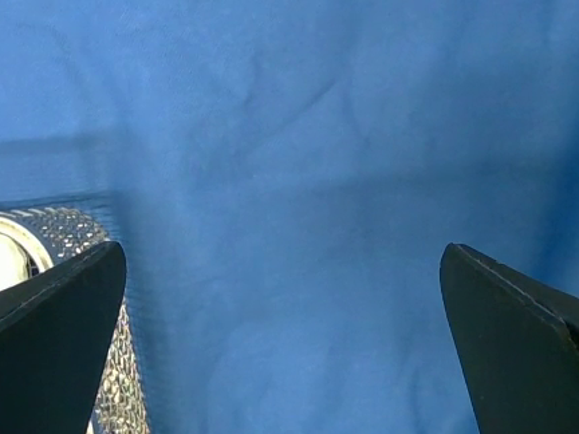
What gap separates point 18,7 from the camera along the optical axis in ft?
0.794

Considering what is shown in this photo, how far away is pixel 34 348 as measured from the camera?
99mm

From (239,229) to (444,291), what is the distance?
12.5 centimetres

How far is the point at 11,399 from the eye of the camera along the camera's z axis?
9.1 centimetres

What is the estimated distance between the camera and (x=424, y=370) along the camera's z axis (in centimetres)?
25.7

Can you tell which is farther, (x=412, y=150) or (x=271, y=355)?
(x=271, y=355)

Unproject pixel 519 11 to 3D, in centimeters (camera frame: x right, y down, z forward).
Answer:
(9.8, -8.7, 21.8)

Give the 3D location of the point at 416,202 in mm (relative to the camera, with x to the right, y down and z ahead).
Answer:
(57, -6, 241)

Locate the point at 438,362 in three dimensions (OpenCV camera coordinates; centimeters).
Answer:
(7.1, 6.9, 25.5)

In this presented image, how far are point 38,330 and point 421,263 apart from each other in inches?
7.17

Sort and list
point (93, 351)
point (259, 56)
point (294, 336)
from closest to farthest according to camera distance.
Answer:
point (93, 351) < point (259, 56) < point (294, 336)

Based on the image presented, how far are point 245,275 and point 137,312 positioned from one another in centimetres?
5.9

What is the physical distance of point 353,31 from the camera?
0.747 feet

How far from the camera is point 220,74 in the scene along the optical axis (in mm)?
237

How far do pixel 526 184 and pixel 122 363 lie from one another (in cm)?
21.1

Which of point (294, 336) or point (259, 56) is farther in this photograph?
point (294, 336)

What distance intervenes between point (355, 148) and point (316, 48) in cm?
4.8

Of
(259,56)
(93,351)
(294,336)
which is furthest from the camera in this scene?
(294,336)

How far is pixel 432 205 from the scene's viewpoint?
24.0 centimetres

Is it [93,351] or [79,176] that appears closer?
[93,351]

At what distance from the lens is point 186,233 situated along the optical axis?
254 mm

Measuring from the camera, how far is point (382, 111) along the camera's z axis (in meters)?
0.234

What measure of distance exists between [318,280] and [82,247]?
109 millimetres
